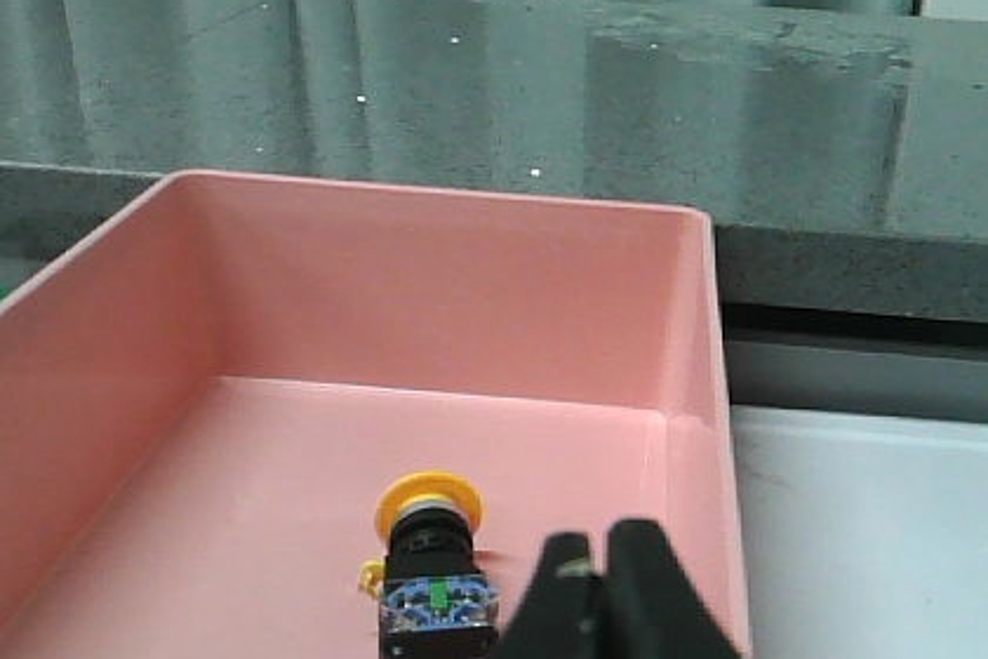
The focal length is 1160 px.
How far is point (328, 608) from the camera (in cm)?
40.5
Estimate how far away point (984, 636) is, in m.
0.421
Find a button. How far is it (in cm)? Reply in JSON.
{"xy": [436, 589], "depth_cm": 37.2}
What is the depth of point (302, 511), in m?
0.455
